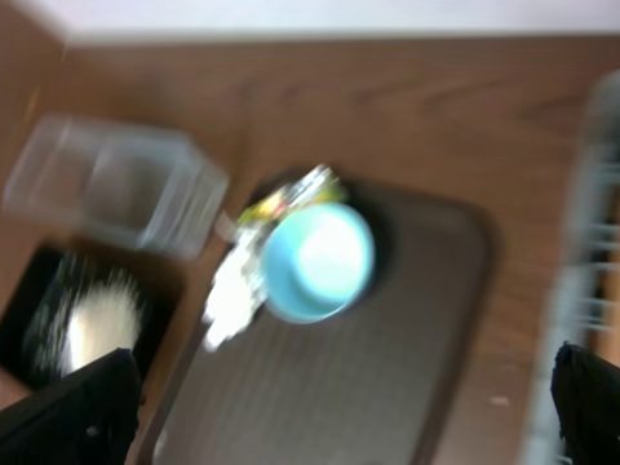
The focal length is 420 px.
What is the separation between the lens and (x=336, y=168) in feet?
1.67

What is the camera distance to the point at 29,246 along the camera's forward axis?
2.425 feet

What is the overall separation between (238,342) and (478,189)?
31.5 centimetres

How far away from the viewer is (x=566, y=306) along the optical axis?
0.27m

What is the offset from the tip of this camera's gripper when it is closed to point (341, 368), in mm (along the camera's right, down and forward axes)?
(27, 104, 330)

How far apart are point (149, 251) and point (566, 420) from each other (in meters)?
0.59

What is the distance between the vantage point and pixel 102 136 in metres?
0.60

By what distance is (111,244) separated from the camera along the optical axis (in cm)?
64.4

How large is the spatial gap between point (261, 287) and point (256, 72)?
1.125 feet

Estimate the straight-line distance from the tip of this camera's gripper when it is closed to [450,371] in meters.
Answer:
0.32

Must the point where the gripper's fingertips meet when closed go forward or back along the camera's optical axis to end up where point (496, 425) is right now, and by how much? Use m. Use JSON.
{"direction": "forward", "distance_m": 0.255}

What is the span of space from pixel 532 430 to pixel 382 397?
5.17 inches

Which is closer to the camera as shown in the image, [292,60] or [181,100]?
[292,60]

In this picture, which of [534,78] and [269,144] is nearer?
[534,78]

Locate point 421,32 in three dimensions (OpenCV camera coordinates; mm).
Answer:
(141, -252, 517)

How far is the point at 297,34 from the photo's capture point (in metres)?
0.62

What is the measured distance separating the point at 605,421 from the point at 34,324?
2.476 ft

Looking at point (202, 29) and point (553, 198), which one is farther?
point (202, 29)

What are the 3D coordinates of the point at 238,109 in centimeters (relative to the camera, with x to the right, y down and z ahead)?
(-10.4, -18.1, 62.1)

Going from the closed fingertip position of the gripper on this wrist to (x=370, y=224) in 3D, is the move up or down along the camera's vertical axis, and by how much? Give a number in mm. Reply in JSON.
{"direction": "up", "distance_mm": 44}

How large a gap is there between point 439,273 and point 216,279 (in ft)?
0.84

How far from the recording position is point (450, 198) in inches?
17.06

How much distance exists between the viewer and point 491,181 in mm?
419

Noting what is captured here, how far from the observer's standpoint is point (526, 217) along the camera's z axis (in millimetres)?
393

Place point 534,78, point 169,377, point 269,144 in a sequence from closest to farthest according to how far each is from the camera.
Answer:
point 534,78 → point 169,377 → point 269,144

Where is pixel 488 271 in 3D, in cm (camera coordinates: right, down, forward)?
(17.2, 3.8, 39.2)

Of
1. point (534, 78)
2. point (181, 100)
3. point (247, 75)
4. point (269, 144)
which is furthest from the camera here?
point (181, 100)
